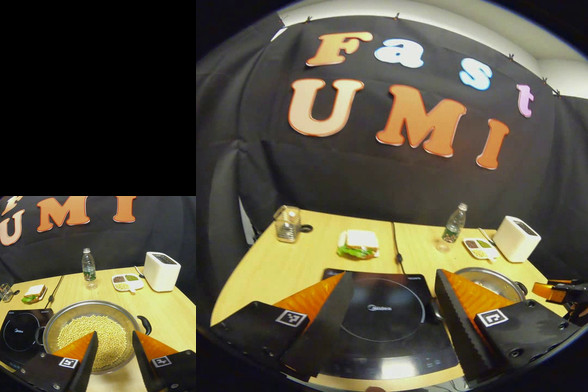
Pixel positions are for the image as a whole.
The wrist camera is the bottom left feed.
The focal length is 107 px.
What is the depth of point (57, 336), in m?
0.260
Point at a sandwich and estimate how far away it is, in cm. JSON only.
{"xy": [34, 293], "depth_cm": 42.3}
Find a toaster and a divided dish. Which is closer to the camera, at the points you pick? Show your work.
Toaster: at (160, 271), depth ≈ 42.7 cm
Divided dish: at (128, 281), depth ≈ 56.4 cm
Depths: 42.7 < 56.4
Closer: toaster
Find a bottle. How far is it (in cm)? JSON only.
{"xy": [88, 268], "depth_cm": 46.4}
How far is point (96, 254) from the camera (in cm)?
69.4
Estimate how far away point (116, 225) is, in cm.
58.6
